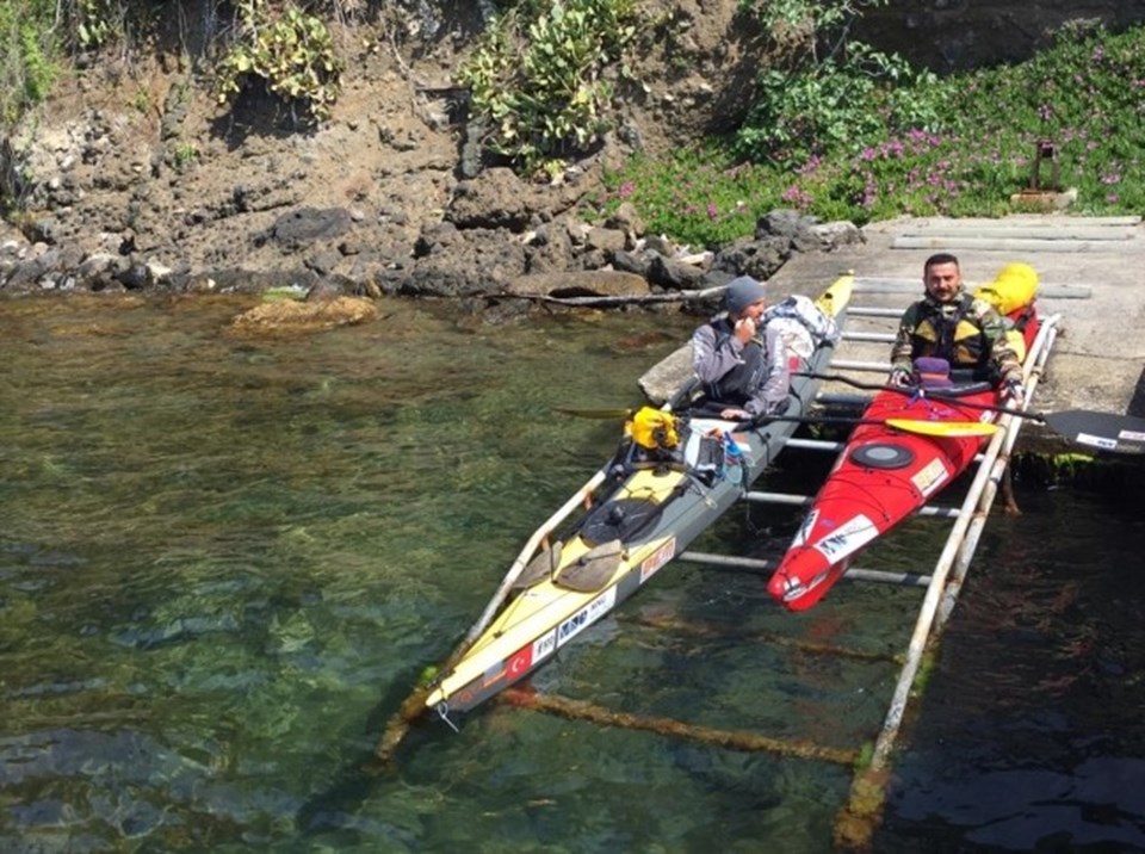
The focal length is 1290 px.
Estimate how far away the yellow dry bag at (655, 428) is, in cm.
853.9
